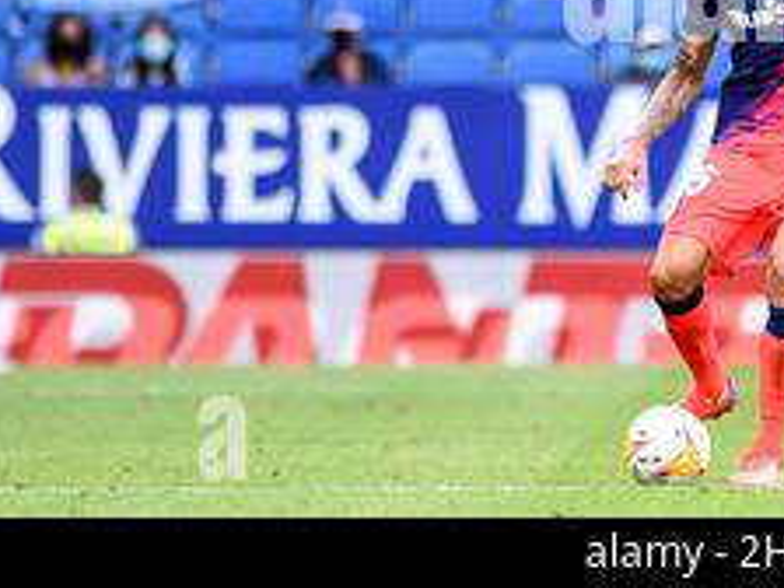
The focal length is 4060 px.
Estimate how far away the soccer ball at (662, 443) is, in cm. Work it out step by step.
Endpoints: (624, 443), (711, 443)
Real size ~ 29.5 cm
Size in pixels = 711 - 624 = 87 px
Depth = focal length * real size / size in pixels = 4060 * 29.5 / 87 = 1376.7 cm
